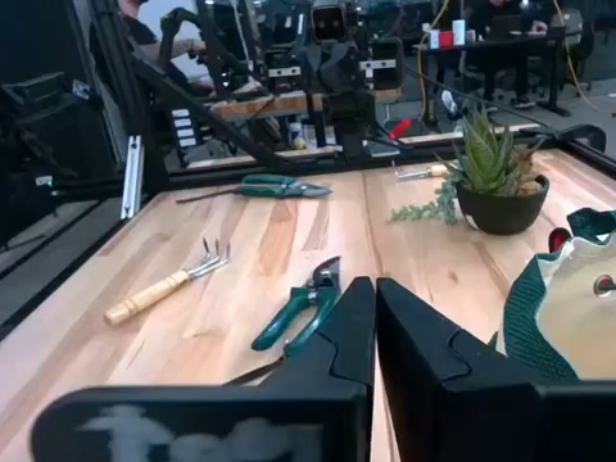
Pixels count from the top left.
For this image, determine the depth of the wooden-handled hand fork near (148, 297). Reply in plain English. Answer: Somewhere near 42.7 cm.
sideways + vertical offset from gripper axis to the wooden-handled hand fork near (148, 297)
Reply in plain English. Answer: It's 21.1 cm left and 15.8 cm down in the gripper's frame.
